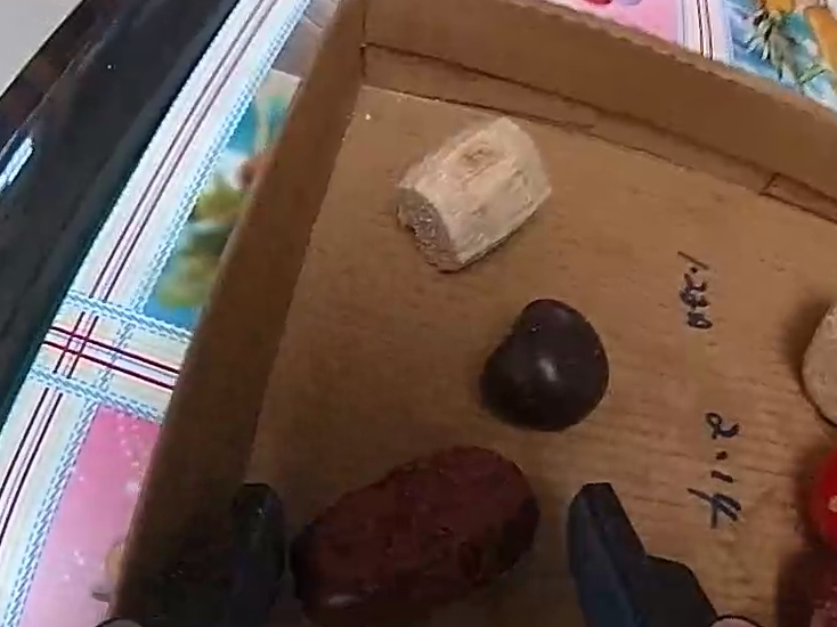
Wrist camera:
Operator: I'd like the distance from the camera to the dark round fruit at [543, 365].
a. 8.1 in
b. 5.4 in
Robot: b
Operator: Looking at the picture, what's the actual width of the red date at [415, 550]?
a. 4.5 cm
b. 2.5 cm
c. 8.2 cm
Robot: b
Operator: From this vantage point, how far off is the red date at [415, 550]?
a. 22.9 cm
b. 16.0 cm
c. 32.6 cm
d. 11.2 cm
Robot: d
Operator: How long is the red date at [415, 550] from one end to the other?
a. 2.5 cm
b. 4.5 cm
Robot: b
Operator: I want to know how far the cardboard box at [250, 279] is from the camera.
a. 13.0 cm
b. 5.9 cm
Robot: a
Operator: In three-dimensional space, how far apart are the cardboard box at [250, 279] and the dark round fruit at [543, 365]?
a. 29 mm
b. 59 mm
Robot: b
